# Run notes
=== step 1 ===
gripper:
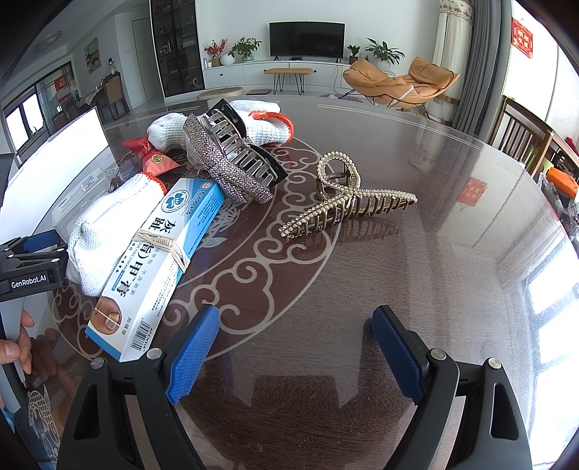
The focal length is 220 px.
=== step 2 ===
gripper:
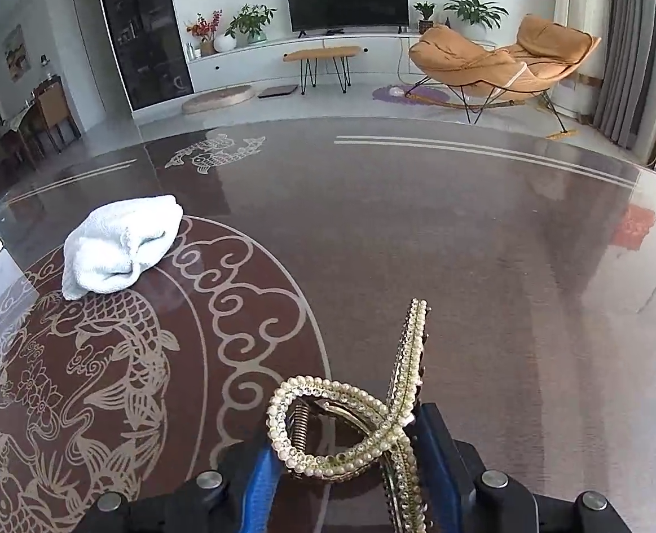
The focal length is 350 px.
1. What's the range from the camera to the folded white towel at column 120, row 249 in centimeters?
17.7 centimetres
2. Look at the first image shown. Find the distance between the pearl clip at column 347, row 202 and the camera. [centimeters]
14.8 centimetres
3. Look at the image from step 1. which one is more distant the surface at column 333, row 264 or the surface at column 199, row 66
the surface at column 199, row 66
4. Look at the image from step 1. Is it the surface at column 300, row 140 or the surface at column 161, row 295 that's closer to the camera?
the surface at column 161, row 295
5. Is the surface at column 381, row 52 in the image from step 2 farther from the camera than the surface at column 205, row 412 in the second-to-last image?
yes
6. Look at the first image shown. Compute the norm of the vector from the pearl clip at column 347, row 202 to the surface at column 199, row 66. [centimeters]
333.2 centimetres
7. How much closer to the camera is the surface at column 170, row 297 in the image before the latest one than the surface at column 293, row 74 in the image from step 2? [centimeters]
222.9 centimetres
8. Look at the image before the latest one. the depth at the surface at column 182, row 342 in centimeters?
7.7 centimetres
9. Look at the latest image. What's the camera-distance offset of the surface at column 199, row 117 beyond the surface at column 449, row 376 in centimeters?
218.7 centimetres
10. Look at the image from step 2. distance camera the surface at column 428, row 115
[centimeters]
169.5 centimetres
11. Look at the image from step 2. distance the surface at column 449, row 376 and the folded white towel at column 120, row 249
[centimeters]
18.6 centimetres
